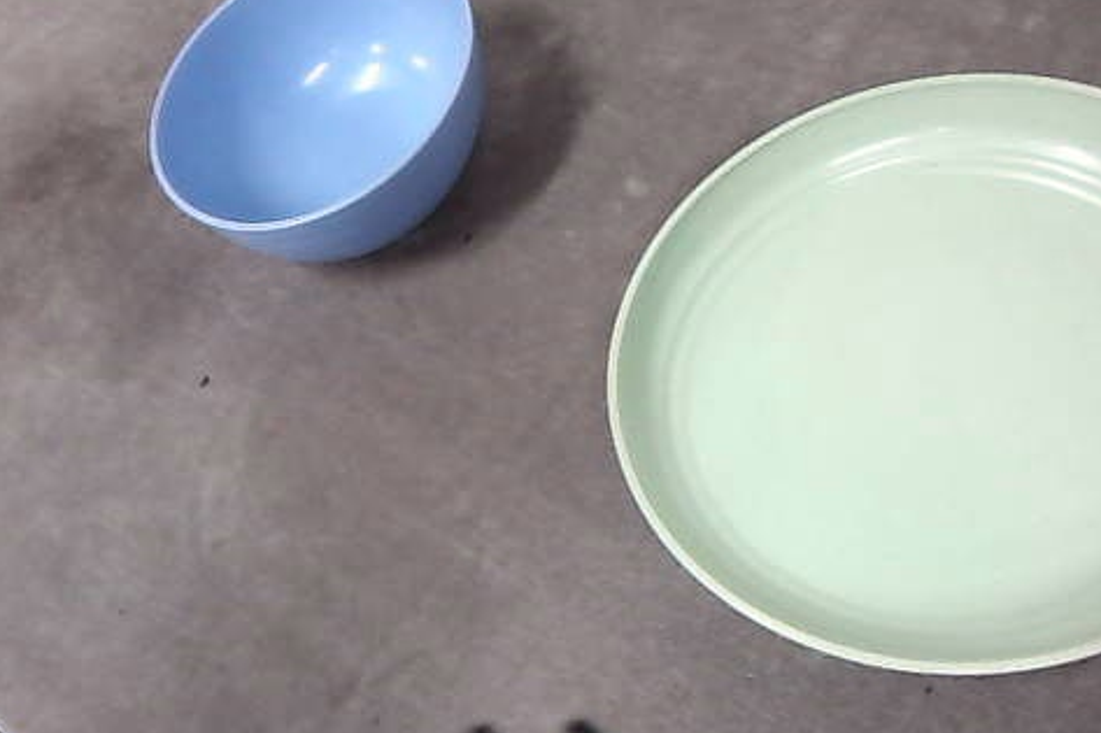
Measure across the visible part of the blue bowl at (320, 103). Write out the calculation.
True size ~ 13.2 cm
Edges: (154, 105), (480, 105)
Size in the image = 480 - 154 = 326 px
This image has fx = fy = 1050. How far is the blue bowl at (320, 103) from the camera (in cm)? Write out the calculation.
Depth = focal length * true size / size in the image = 1050 * 13.2 / 326 = 42.5 cm
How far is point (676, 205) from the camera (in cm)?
39.0
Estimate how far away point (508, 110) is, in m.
0.434
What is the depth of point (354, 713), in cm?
35.2
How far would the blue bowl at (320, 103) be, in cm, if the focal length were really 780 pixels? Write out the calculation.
Depth = focal length * true size / size in the image = 780 * 13.2 / 326 = 31.6 cm
